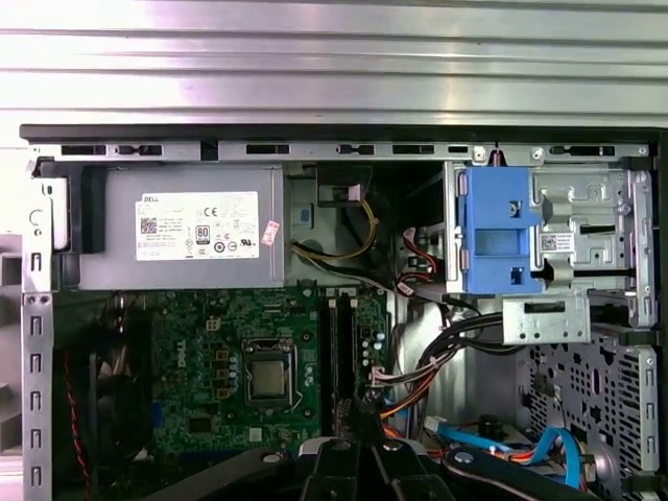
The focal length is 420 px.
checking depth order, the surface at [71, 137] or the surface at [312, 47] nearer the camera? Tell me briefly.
the surface at [71, 137]

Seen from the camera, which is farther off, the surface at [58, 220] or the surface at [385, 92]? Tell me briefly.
It would be the surface at [385, 92].

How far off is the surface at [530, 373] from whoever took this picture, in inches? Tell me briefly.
Depth: 16.7 inches.

